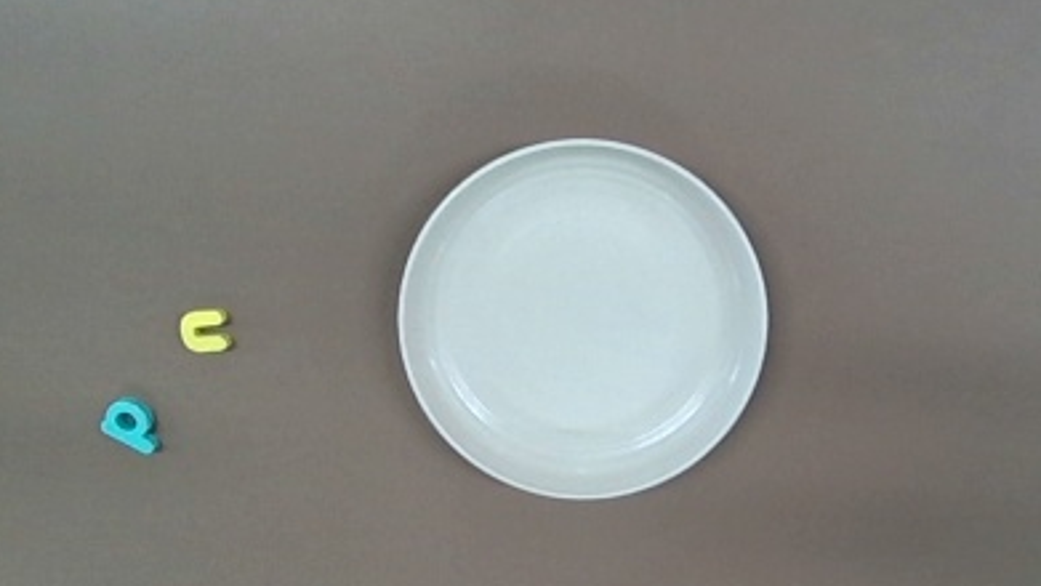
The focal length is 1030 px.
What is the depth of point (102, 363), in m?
0.580
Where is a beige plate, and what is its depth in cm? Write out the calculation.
Position in the image: (587, 318)
Endpoints: (398, 319), (768, 319)
Apparent size = 768 − 398 = 370 px
Actual size ≈ 19.9 cm
Depth = focal length × actual size / apparent size = 1030 × 19.9 / 370 = 55.4 cm
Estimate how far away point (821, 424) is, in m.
0.598
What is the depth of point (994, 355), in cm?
58.9
